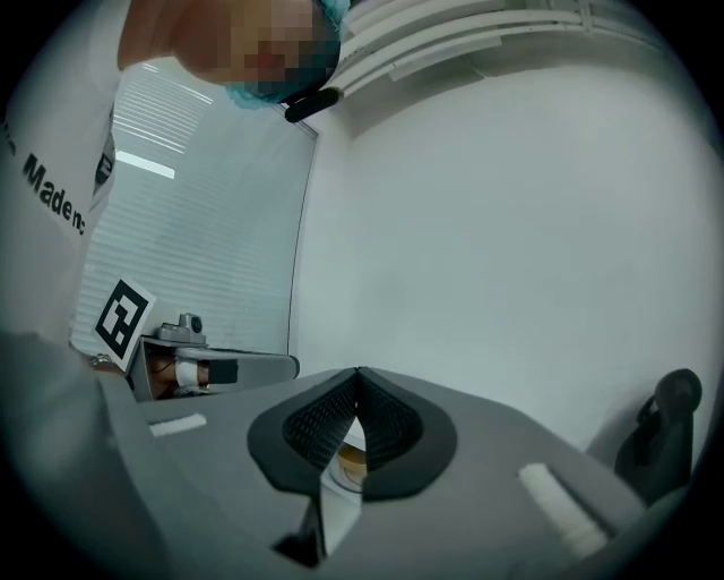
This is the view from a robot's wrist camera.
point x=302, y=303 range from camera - 68.5 cm
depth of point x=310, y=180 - 77.2 cm
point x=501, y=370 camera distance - 41.9 cm
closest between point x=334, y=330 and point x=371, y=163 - point x=334, y=330
